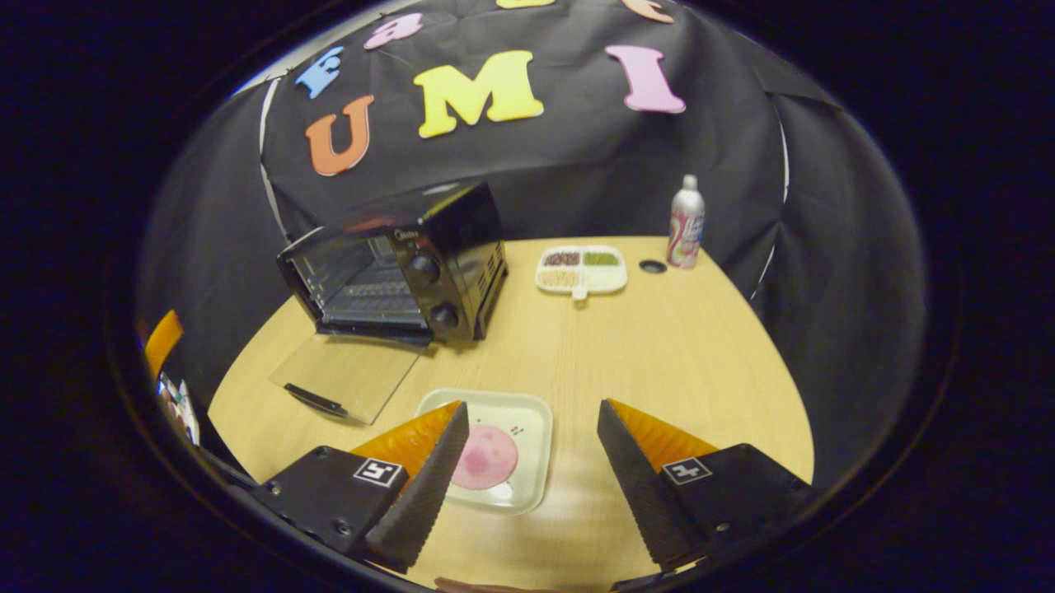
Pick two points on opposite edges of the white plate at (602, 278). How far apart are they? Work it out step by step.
True size ≈ 16.1 cm
Edge pixels: (536, 273), (626, 273)
Size in pixels = 626 - 536 = 90 px
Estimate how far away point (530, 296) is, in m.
0.442
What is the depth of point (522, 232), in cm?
74.3
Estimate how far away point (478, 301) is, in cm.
35.6
